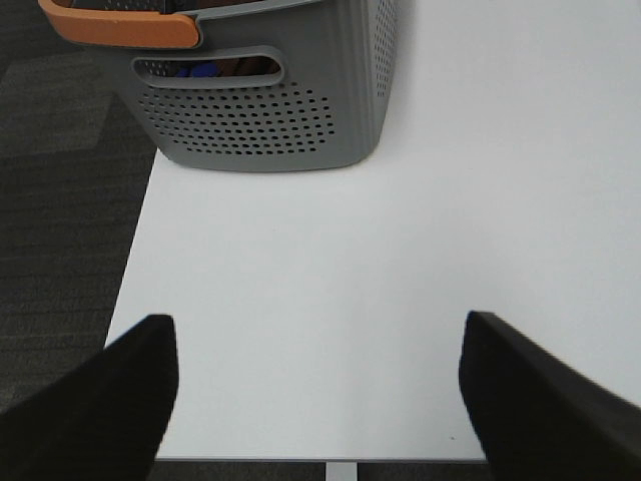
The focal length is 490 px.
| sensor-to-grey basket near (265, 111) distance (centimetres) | 42 |
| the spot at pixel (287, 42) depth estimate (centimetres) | 36 |
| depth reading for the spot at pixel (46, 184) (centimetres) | 172 |
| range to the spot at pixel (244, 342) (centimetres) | 42 |
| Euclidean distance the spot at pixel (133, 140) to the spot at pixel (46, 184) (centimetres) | 33 |
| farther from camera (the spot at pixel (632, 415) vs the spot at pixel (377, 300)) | spot at pixel (377, 300) |
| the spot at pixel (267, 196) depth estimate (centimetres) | 50 |
